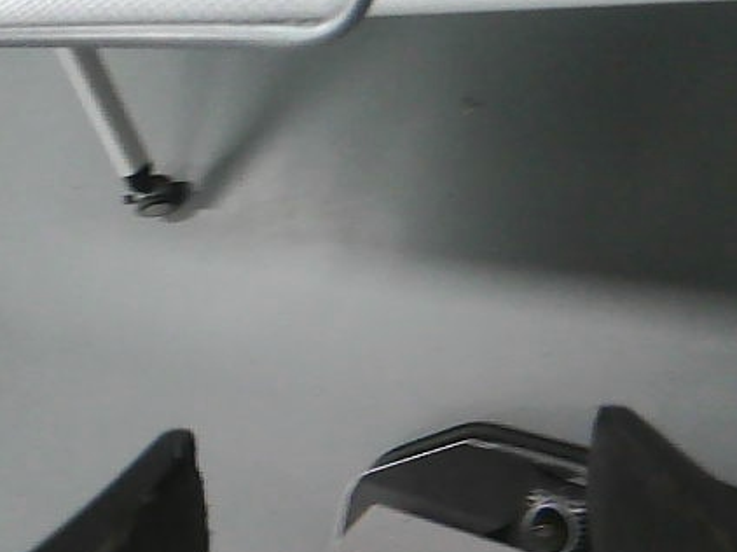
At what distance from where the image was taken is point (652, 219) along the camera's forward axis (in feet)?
3.274

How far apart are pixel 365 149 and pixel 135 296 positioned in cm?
46.5

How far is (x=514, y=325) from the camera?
1.074 m

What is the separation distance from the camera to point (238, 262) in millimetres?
1300

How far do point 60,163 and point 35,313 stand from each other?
0.263 m

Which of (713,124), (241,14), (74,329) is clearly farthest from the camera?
(74,329)

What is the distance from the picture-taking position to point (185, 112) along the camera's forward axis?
1374 millimetres

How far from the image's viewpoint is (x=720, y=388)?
95.0 centimetres

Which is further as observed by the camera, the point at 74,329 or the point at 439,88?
the point at 74,329

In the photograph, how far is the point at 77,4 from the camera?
40.2cm

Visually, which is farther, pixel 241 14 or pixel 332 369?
pixel 332 369

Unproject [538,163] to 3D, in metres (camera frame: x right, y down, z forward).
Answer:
(0.214, -0.142, 1.075)

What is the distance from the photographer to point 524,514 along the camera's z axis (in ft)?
2.802

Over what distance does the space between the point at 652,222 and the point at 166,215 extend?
2.473 ft

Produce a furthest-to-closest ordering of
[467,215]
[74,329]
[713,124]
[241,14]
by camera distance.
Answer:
[74,329]
[467,215]
[713,124]
[241,14]

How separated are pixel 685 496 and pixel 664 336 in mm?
946

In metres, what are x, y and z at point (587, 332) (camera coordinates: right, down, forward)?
(0.262, 0.068, 1.027)

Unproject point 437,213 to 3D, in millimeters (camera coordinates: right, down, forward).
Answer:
(92, -83, 1144)

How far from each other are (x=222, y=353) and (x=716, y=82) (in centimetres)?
77.2

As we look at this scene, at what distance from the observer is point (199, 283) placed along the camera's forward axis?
52.43 inches

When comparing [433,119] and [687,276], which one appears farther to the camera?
[433,119]

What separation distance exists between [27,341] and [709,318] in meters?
1.115

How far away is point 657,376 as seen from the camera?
98.2cm
